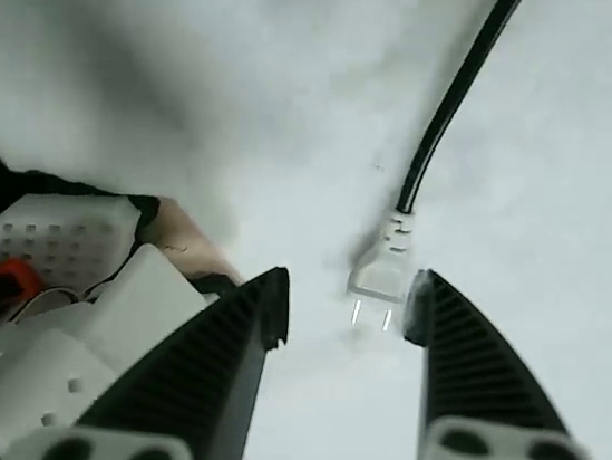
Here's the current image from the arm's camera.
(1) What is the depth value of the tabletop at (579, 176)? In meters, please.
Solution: 0.160 m
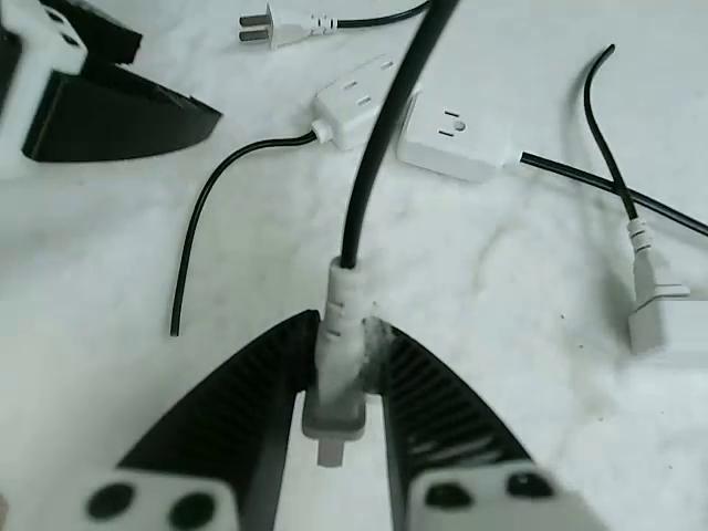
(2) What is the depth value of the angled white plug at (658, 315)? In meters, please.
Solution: 0.193 m
